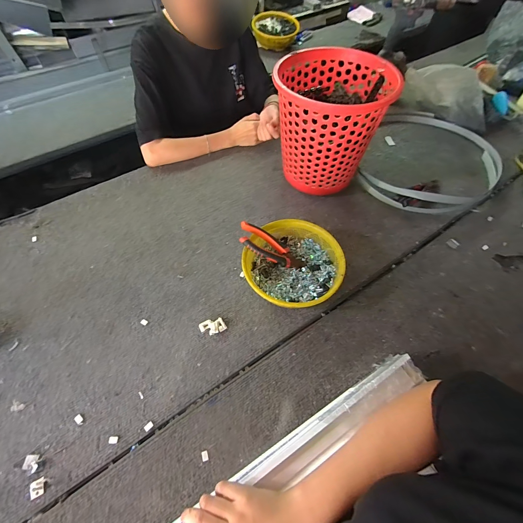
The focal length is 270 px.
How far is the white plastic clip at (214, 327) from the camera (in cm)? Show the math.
Opposite edges: (200, 331), (224, 322)
Real span ≈ 4.8 cm
Span in pixels = √((224 − 200)² + (331 − 322)²) = 26 px
Distance = focal length × real span / span in pixels = 270 × 4.8 / 26 = 49.8 cm
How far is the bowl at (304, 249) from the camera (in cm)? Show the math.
Opposite edges: (241, 263), (346, 263)
Real span ≈ 21.3 cm
Span in pixels = 346 − 241 = 105 px
Distance = focal length × real span / span in pixels = 270 × 21.3 / 105 = 54.8 cm
